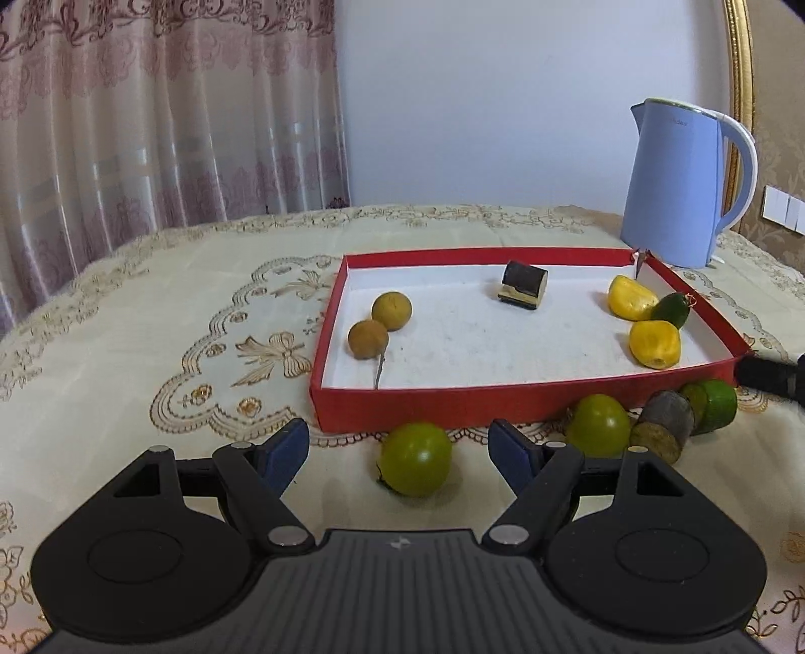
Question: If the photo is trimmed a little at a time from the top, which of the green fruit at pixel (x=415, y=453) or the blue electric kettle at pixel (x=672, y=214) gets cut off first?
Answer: the blue electric kettle

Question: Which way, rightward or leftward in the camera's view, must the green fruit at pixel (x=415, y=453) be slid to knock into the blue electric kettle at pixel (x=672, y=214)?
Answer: rightward

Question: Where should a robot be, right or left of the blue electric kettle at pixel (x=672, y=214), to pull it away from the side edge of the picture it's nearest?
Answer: left

